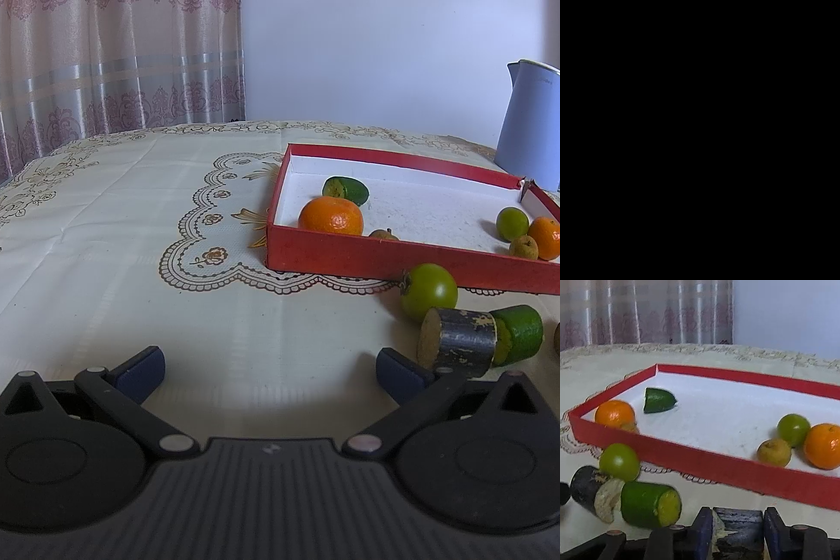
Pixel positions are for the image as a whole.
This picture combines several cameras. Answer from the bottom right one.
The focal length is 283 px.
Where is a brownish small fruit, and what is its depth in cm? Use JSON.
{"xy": [774, 452], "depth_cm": 23.4}
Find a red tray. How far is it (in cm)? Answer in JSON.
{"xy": [733, 467], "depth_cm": 21.5}
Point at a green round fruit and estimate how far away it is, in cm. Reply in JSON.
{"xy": [793, 430], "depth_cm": 26.1}
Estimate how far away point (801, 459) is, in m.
0.265
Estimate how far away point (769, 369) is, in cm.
50.7
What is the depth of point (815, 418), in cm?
33.0
